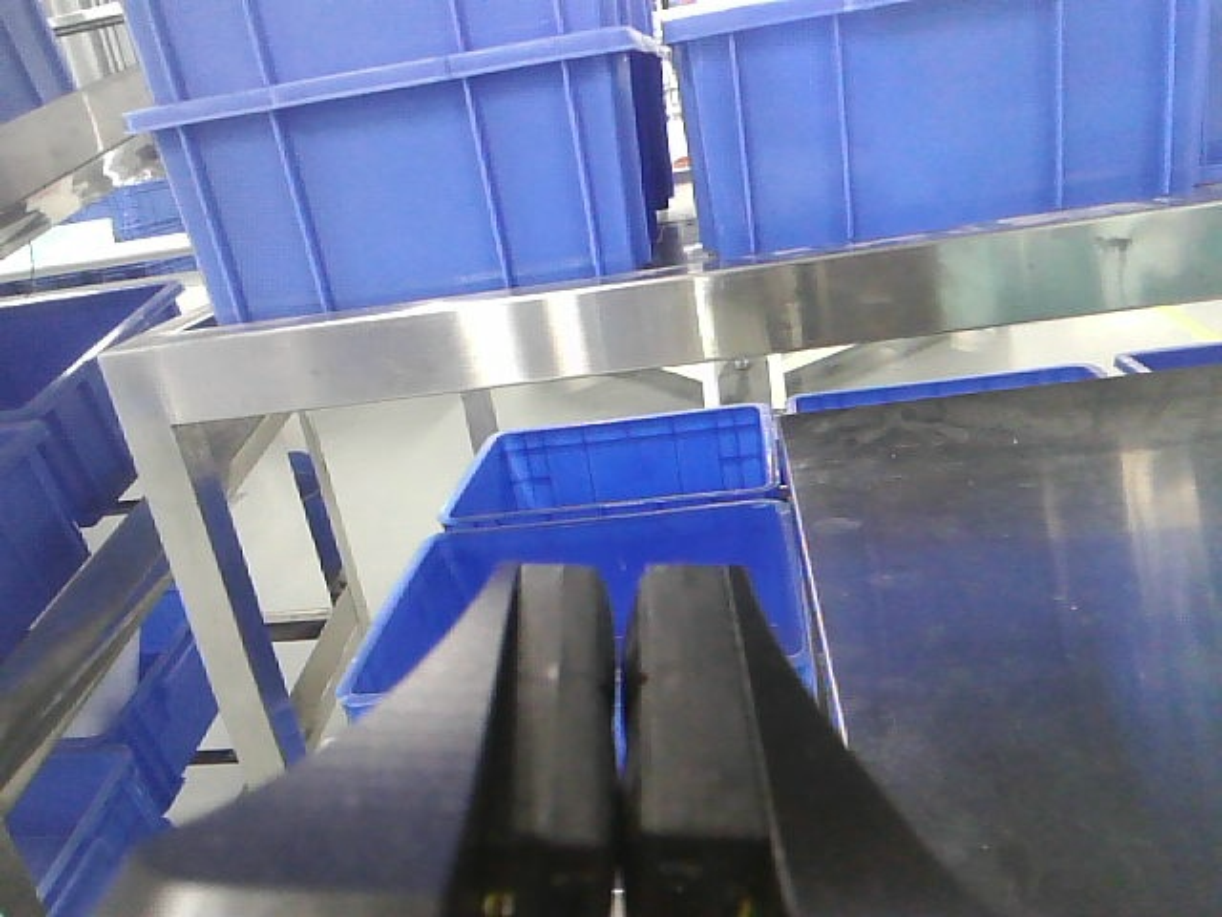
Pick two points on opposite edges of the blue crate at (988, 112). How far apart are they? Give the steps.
True size ≈ 32.5 cm
Endpoints: (687, 134), (1203, 97)
Size in the image = √((1203 − 687)² + (134 − 97)²) = 517 px
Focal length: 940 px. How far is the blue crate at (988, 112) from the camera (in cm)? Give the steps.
Distance = focal length × true size / size in the image = 940 × 32.5 / 517 = 59.1 cm
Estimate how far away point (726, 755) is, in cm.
8.2
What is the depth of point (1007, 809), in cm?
29.6
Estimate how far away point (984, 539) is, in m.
0.442
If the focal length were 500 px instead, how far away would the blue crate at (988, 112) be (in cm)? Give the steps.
Distance = focal length × true size / size in the image = 500 × 32.5 / 517 = 31.4 cm
